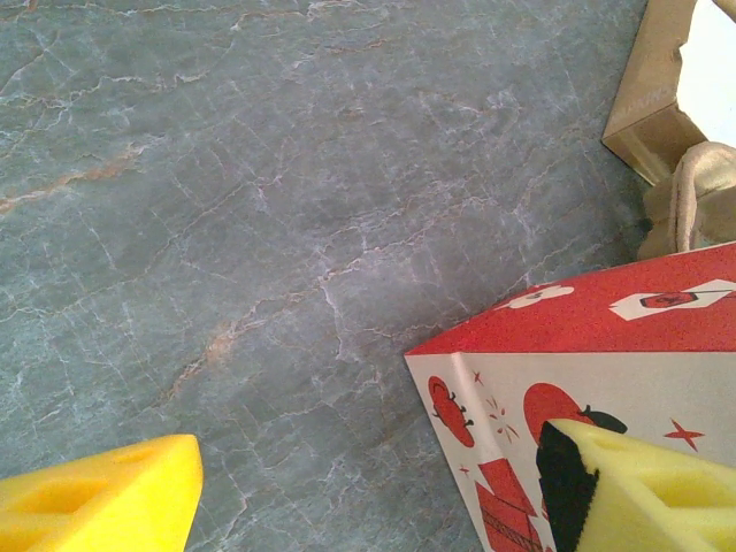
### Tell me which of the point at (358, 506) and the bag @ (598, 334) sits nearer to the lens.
The bag @ (598, 334)

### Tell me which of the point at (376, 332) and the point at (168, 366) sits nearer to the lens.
The point at (168, 366)

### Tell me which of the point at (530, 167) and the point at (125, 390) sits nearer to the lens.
The point at (125, 390)

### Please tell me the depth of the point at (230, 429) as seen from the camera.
21.5 centimetres

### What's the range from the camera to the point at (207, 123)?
23.7 centimetres

